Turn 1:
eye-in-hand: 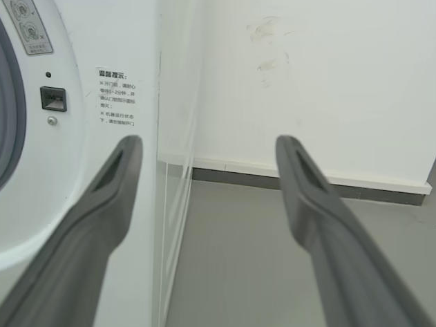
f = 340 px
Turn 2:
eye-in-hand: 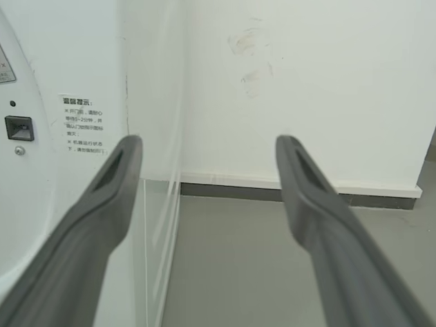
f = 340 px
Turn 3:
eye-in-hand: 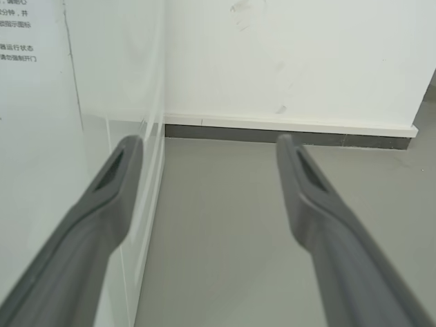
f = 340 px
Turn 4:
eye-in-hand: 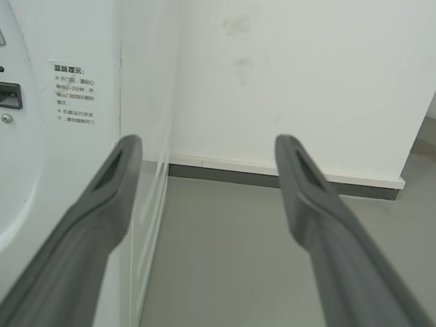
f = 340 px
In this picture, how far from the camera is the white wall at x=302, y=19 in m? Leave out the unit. 0.817
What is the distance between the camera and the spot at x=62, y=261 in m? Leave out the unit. 0.068
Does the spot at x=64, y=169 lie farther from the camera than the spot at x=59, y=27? Yes
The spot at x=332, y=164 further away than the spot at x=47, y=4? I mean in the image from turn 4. Yes
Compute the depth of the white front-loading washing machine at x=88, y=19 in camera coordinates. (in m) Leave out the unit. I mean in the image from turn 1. 0.243
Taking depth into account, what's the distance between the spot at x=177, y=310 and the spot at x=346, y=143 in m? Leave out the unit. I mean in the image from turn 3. 0.676
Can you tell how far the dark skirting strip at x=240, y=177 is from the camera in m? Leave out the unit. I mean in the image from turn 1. 1.061
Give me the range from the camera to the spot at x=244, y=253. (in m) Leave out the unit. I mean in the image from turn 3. 0.695
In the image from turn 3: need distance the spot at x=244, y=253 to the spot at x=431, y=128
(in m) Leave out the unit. 0.838
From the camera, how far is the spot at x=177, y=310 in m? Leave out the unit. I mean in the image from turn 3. 0.594
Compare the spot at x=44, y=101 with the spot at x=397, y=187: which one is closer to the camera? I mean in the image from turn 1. spot at x=44, y=101
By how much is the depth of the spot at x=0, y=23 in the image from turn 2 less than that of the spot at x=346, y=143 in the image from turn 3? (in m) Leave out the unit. 0.763
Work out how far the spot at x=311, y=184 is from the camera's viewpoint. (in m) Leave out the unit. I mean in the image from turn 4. 0.097
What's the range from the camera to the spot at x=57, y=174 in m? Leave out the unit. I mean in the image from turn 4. 0.295
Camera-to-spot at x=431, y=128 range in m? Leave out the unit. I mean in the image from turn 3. 1.134
